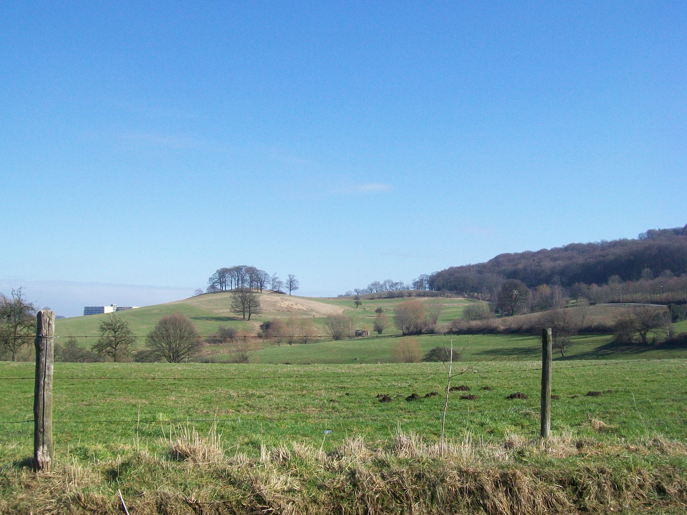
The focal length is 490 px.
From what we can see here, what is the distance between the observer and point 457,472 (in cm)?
570

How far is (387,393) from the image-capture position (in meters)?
16.0

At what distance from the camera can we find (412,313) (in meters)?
77.0

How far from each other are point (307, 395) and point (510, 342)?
161 feet

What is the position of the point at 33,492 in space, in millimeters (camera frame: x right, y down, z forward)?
(-3360, 2560, 5297)

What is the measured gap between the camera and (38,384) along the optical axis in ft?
19.6

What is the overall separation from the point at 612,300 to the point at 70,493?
281ft

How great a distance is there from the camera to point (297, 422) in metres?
11.2

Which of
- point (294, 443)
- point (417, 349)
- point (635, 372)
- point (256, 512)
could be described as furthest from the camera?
point (417, 349)

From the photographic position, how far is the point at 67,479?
17.8 feet

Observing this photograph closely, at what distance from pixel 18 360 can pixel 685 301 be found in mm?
83783

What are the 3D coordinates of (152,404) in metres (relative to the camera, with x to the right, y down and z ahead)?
(-5.55, 4.30, 14.25)

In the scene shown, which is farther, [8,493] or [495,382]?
[495,382]

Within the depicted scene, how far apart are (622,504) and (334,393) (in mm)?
11359

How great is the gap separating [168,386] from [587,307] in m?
61.1

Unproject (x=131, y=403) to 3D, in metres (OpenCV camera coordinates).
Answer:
(-6.28, 4.34, 14.48)

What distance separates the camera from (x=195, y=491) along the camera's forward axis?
17.4 ft

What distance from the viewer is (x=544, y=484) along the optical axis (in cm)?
568

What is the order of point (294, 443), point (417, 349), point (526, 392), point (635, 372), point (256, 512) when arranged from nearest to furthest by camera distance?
point (256, 512)
point (294, 443)
point (526, 392)
point (635, 372)
point (417, 349)

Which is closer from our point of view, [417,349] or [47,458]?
[47,458]

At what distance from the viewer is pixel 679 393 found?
1514cm

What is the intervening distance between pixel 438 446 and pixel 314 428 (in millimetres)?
4302

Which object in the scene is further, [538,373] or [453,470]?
[538,373]
